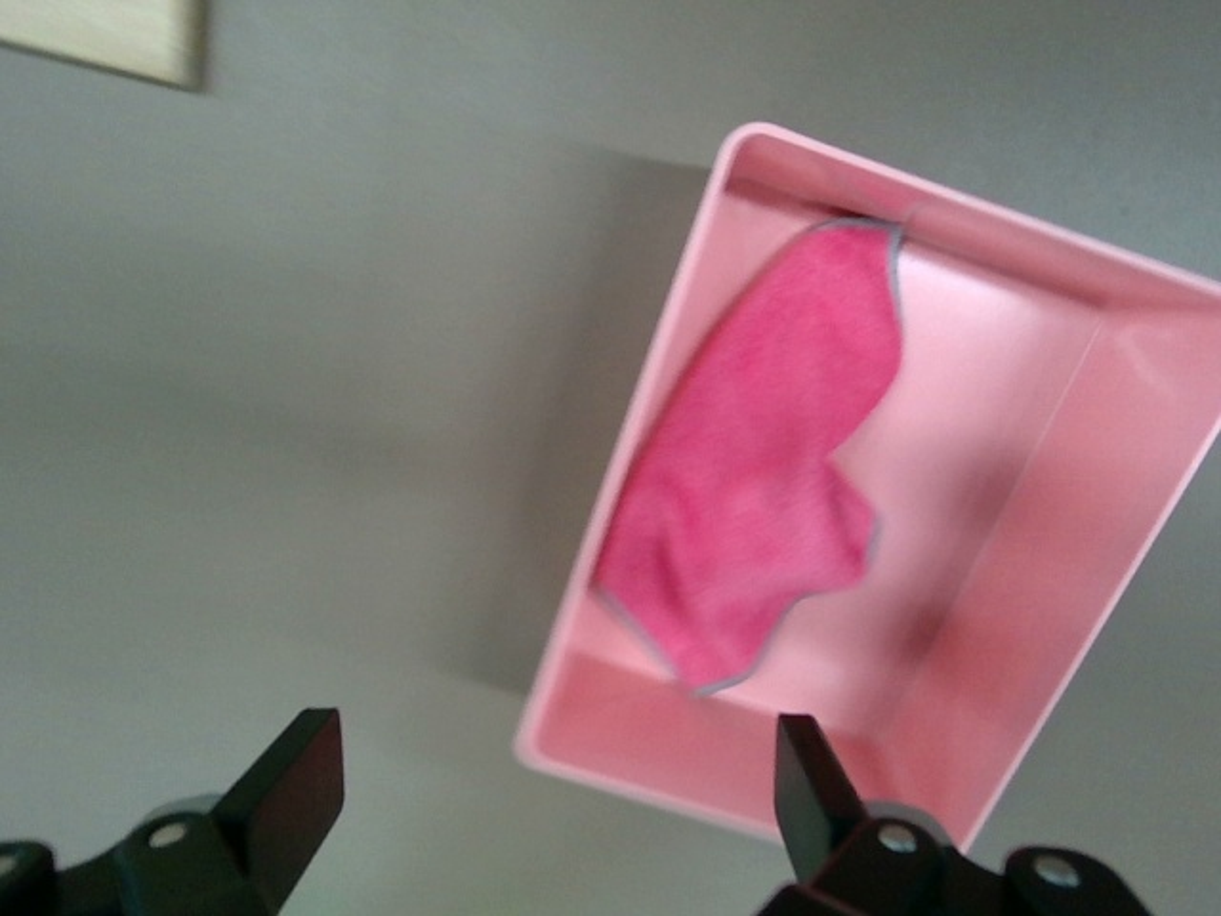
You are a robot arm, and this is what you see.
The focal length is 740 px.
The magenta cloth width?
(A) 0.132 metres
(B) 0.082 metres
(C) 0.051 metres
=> A
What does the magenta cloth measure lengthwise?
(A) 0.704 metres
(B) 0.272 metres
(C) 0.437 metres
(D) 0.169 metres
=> B
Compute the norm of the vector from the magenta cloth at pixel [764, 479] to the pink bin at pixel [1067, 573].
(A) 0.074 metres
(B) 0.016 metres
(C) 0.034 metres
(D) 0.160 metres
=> D
